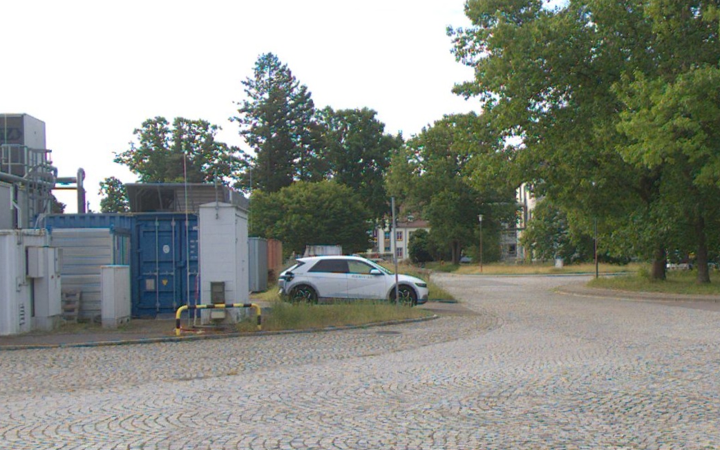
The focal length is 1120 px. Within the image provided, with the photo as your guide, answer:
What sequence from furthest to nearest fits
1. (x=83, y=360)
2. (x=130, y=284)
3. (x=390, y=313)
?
(x=390, y=313), (x=130, y=284), (x=83, y=360)

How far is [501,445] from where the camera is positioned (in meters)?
9.45

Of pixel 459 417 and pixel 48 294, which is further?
pixel 48 294

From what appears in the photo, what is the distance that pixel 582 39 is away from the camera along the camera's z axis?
42638 mm

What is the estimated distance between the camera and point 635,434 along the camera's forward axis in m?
10.00

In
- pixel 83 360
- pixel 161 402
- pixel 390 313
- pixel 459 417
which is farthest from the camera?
pixel 390 313

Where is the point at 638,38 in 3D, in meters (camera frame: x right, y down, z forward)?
(11.13, -7.12, 44.05)

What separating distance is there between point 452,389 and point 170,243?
17.3 metres

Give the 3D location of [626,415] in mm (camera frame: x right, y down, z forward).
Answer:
(2730, 1861, 11192)

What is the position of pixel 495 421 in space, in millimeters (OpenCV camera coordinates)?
(1316, 1820, 10748)

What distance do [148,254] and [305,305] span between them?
417 centimetres

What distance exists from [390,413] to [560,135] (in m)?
35.2

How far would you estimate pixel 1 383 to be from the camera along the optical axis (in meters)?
16.9

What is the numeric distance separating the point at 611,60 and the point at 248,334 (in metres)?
24.3

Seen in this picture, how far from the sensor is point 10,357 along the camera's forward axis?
20.9 metres

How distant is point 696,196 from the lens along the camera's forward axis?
45.3 meters

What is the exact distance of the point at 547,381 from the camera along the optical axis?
13783 millimetres

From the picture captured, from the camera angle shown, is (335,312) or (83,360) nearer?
(83,360)

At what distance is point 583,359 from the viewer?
1636 cm

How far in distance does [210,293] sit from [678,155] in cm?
2320

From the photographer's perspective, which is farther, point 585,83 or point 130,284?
point 585,83

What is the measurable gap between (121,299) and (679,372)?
47.0 feet

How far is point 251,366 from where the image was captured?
62.0 ft
